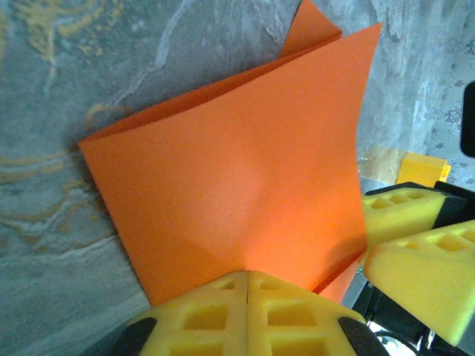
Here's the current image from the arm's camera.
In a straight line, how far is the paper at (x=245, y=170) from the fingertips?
About 0.042 metres straight-line.

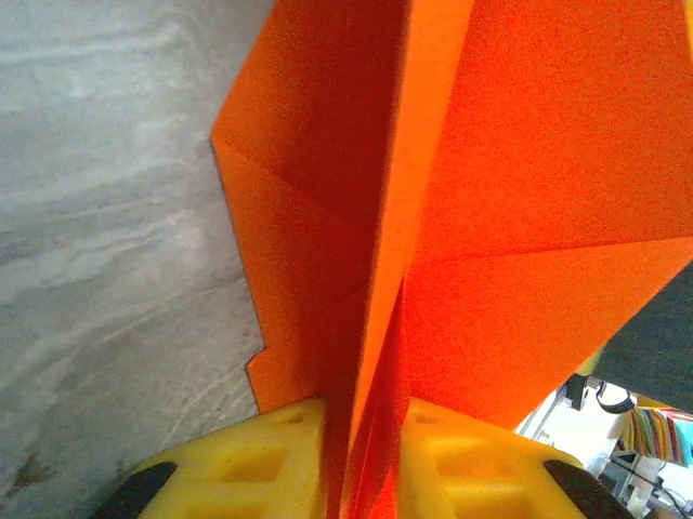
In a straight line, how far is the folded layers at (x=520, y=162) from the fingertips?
About 0.062 metres straight-line.

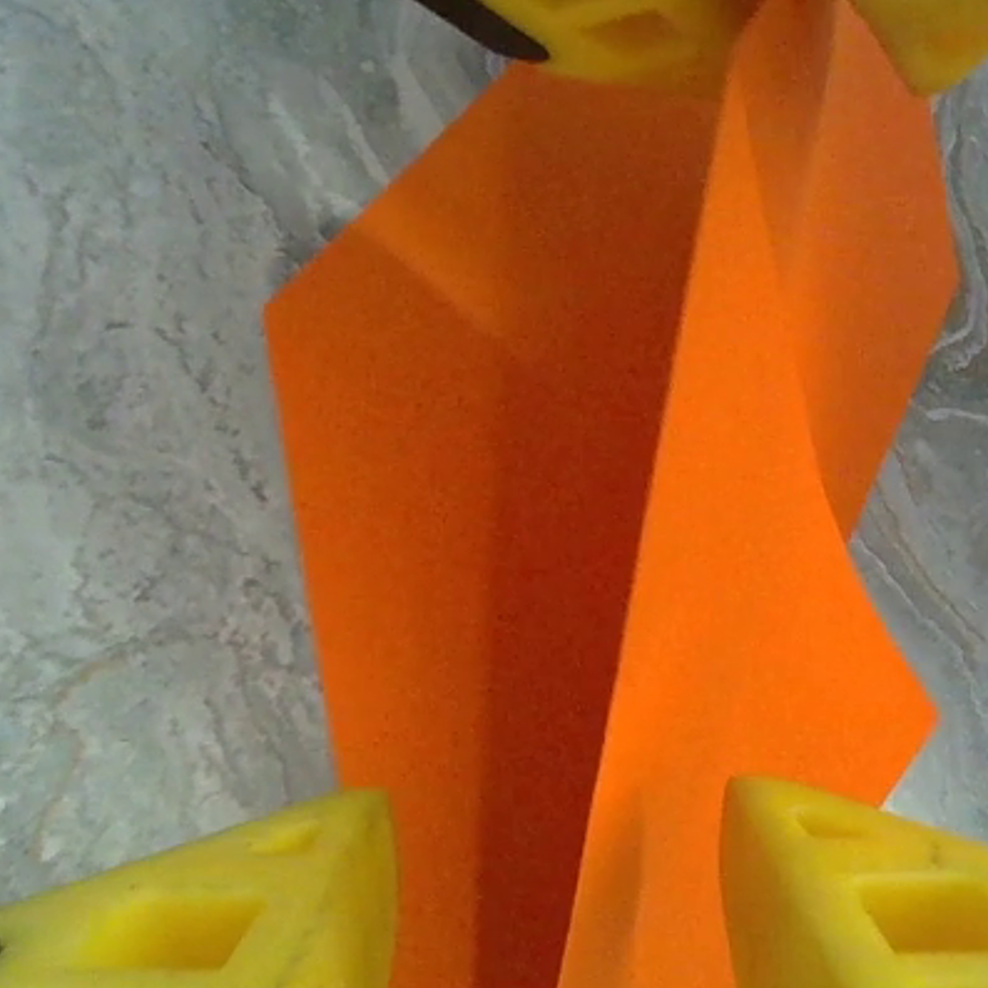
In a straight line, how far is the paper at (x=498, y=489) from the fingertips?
About 0.063 metres straight-line.

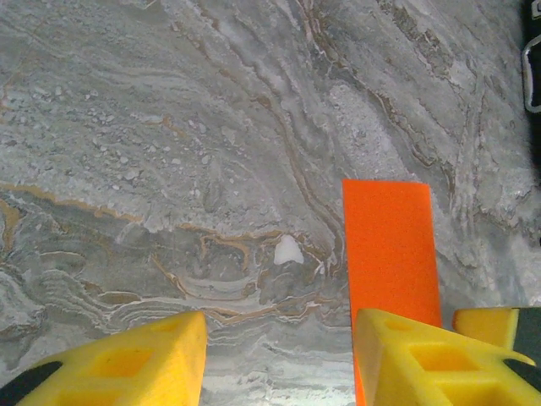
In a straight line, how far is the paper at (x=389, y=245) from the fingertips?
About 0.180 metres straight-line.

